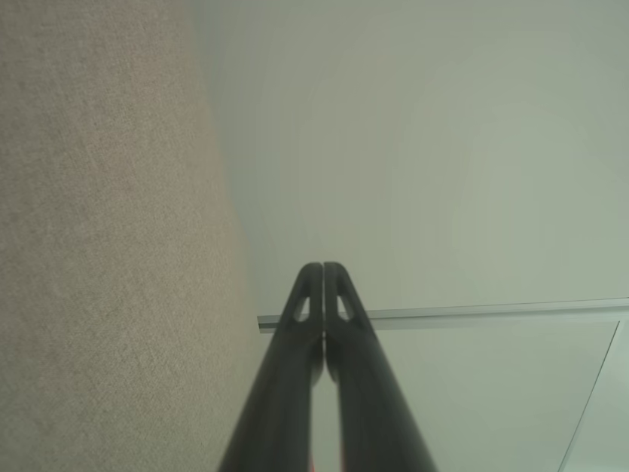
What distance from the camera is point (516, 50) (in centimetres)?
65.7

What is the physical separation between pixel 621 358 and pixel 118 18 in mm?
1341

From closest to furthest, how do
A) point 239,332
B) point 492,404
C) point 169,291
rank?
point 169,291
point 239,332
point 492,404

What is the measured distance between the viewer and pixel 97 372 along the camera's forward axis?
0.20 metres

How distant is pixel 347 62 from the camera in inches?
26.79

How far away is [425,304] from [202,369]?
0.73 meters

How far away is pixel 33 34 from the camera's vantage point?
17.7 cm

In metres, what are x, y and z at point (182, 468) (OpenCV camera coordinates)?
(-0.104, 0.183, 0.284)

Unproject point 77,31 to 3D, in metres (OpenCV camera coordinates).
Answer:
(-0.132, -0.114, 0.208)

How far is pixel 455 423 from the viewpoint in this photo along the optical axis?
44.67 inches

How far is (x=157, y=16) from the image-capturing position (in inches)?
12.08

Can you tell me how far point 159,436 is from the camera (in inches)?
10.16

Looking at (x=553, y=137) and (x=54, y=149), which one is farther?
(x=553, y=137)

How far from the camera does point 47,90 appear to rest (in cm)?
18.4

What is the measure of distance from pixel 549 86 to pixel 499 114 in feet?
0.33

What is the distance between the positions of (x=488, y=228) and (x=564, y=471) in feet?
3.17

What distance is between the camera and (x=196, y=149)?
14.50 inches

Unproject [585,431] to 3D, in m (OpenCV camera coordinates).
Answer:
(0.860, 0.621, 1.092)

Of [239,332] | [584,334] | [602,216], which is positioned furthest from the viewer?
[584,334]

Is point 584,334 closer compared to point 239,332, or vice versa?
point 239,332

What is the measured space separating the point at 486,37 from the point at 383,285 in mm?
565

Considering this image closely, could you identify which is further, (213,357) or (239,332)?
(239,332)

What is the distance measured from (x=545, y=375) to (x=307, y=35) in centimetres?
110.4
